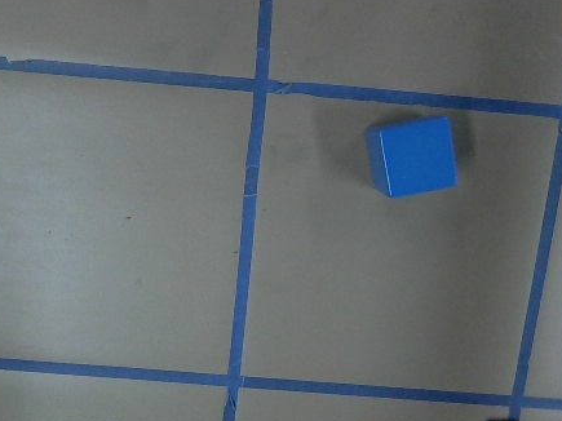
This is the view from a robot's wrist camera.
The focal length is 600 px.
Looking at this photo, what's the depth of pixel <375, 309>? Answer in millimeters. 488 millimeters
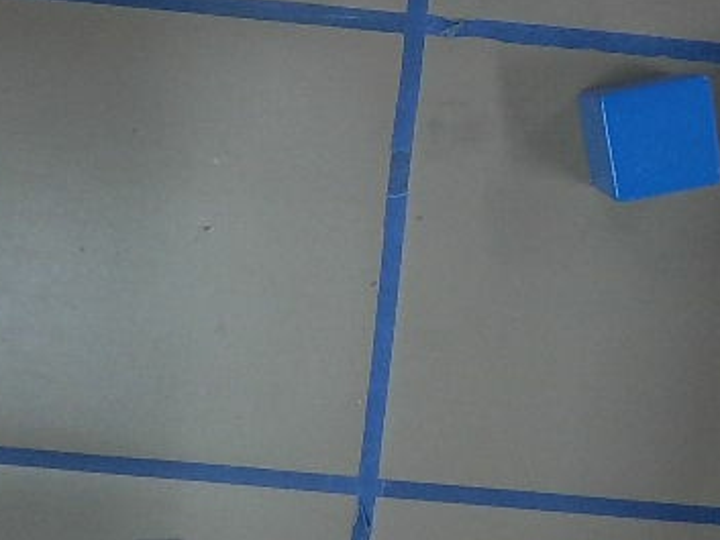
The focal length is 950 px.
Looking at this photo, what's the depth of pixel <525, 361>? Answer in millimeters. 486 millimeters
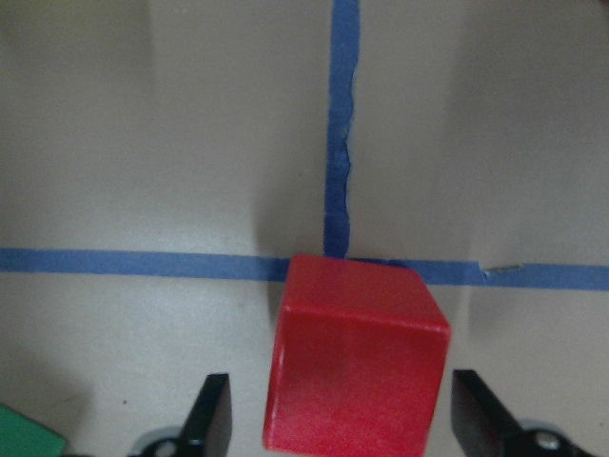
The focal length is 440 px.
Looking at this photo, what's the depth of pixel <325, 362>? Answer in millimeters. 126 millimeters
